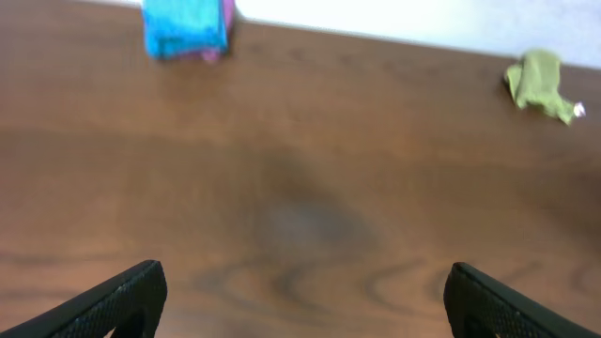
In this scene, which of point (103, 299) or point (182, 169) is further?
point (182, 169)

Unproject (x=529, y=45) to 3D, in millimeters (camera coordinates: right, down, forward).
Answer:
(577, -316, 770)

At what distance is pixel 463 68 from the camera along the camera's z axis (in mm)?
716

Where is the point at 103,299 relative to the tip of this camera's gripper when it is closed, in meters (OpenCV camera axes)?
(-0.044, -0.005, -0.027)

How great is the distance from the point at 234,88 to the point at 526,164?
0.57 metres

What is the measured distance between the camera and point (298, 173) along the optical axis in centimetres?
48.6

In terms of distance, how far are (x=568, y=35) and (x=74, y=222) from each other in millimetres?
1098

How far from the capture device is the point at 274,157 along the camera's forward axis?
495 millimetres

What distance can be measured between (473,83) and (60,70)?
82.6 centimetres

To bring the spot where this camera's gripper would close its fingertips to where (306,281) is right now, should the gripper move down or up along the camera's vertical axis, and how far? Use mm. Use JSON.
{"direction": "down", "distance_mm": 113}

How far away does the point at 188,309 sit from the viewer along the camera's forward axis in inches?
14.14

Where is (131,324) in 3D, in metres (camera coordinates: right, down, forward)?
(-0.046, 0.042, 0.082)

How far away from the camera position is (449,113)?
2.037 ft

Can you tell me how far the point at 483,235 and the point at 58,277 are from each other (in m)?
0.59

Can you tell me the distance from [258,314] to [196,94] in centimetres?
38.0

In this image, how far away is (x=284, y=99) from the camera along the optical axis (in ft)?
1.86

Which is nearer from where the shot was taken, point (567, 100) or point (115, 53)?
point (115, 53)

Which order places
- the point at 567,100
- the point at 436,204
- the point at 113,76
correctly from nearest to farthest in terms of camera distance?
the point at 436,204
the point at 113,76
the point at 567,100

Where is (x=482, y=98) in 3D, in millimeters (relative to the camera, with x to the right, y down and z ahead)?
(393, -157, 665)

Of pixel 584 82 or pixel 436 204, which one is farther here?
pixel 584 82

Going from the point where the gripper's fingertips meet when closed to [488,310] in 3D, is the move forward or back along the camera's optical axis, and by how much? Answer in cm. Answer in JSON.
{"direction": "back", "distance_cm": 2.2}

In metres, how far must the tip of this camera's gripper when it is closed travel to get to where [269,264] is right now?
0.32

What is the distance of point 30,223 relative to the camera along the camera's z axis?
38.2cm

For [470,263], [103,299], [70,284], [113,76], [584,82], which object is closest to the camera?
[103,299]

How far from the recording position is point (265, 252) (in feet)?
1.35

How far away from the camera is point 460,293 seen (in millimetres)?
87

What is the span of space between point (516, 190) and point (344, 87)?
366mm
